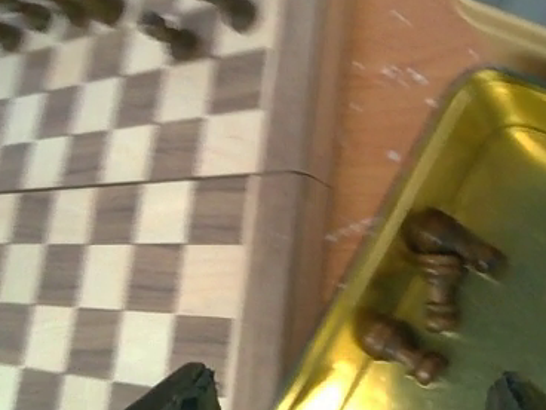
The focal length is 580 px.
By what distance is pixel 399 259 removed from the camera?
0.198m

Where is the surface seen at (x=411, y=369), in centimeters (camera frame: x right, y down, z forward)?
(5.0, 5.9, 20.4)

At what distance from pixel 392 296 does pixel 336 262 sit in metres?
0.039

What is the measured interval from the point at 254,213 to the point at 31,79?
0.192 metres

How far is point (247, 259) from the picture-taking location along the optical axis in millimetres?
236

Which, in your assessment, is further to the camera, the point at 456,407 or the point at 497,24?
the point at 456,407

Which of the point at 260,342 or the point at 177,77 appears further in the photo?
the point at 177,77

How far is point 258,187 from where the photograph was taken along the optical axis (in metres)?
0.242

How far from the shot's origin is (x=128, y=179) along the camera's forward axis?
28.7 centimetres

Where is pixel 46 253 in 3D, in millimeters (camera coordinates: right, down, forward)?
(-112, 24, 306)

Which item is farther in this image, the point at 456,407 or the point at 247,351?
the point at 247,351

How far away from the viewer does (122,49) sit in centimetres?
31.7

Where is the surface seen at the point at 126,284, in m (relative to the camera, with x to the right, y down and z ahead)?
(-0.064, 0.035, 0.270)

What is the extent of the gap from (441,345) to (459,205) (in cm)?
5.2

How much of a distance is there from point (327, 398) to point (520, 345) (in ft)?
0.232

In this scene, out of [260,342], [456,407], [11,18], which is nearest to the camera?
[456,407]

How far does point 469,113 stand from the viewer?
18.3 centimetres

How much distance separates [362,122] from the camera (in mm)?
251

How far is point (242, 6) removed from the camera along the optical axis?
0.881 feet

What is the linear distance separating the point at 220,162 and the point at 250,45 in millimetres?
56

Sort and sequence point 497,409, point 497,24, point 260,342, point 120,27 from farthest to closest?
point 120,27
point 260,342
point 497,24
point 497,409

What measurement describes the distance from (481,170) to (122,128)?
17.7 centimetres

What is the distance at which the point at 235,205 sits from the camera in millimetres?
246
